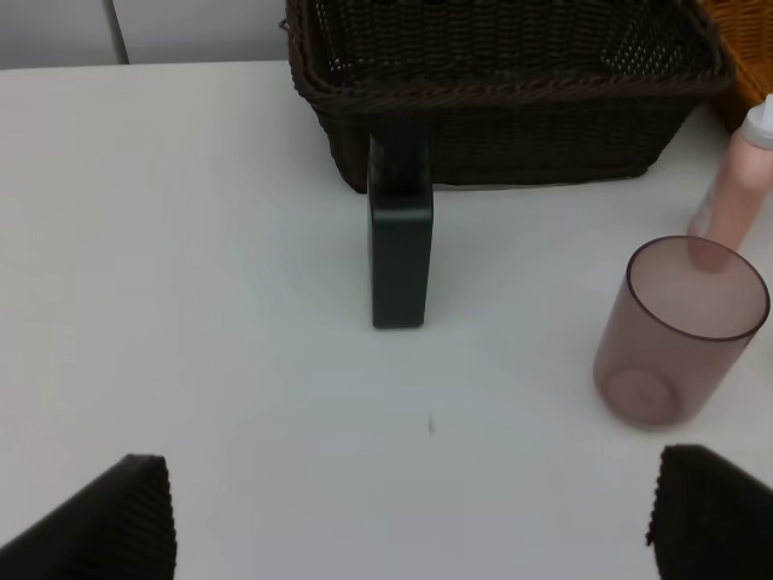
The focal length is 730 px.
1. Operator check: the purplish cup left or right of TCP?
Options: right | left
right
2. whats the distance to the dark green pump bottle from the gripper fingers
Options: 11.2 inches | 23.2 inches | 5.4 inches
11.2 inches
3. Distance from the jaw tips to the purplish cup along the approach axis?
Options: 8.4 inches | 18.1 inches | 83.8 inches | 38.9 inches
8.4 inches
